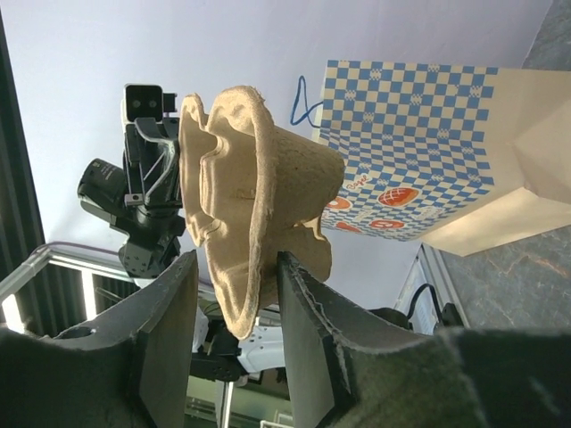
Tell me the sideways distance I'd have to cover to line up with the bag at (469, 143). (in cm)
25.2 cm to the right
Is the bag at (469, 143) still farther away than 40 cm along the line the tool tip is pointing?
no
